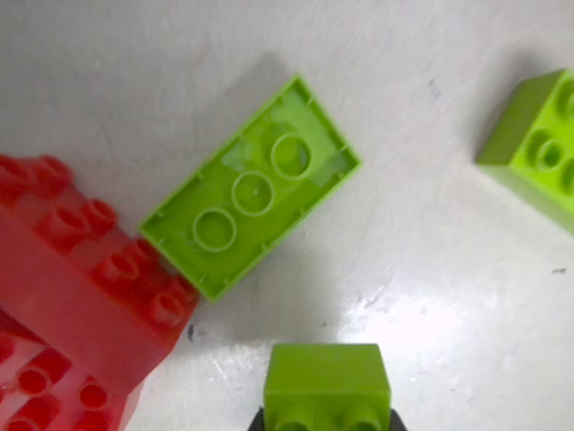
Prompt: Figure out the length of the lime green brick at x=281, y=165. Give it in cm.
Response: 6.4 centimetres

